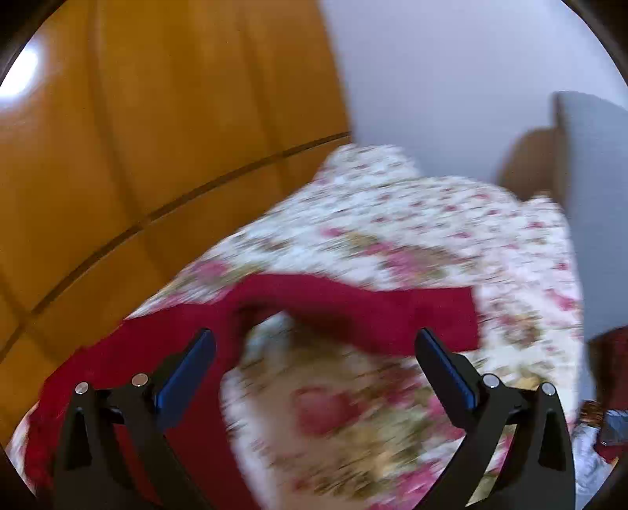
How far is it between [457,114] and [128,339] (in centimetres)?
100.8

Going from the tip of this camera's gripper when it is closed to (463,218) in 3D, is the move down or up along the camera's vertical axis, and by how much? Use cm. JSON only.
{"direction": "up", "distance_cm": 13.8}

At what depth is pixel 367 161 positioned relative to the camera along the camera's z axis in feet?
2.275

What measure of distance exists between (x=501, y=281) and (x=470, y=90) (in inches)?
24.28

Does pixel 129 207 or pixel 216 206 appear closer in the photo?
pixel 129 207

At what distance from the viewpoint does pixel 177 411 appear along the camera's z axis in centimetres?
6.7

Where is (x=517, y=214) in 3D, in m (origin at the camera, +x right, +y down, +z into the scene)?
(0.501, -0.125, 0.443)

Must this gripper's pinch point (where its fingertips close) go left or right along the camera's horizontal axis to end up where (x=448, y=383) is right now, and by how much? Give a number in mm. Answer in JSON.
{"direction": "right", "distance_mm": 49}

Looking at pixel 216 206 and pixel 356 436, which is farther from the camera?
pixel 216 206

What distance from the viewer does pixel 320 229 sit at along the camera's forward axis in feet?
1.849

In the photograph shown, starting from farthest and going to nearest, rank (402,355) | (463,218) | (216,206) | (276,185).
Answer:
(276,185)
(216,206)
(463,218)
(402,355)

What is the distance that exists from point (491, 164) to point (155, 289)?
1001 millimetres

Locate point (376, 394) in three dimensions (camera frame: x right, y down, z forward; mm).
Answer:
(63, 135, 226)

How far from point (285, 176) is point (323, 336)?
52.3 cm

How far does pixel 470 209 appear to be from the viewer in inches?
19.20

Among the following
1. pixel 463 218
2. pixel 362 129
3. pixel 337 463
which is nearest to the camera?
pixel 337 463

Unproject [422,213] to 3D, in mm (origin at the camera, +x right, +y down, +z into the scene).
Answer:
(249, -121, 526)

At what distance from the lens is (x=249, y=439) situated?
7.93 inches

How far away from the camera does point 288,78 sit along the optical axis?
58.1 cm

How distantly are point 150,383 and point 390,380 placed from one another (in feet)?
0.773

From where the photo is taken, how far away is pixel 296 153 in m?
0.687

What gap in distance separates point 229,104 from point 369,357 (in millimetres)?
621

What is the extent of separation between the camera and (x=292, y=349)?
30.2 cm

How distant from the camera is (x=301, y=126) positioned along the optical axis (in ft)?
2.205

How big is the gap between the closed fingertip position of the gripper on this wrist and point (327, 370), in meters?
0.161

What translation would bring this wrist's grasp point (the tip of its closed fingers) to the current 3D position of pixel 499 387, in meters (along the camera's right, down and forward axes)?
(0.062, 0.006, -0.071)

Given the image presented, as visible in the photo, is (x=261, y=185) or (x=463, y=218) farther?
(x=261, y=185)
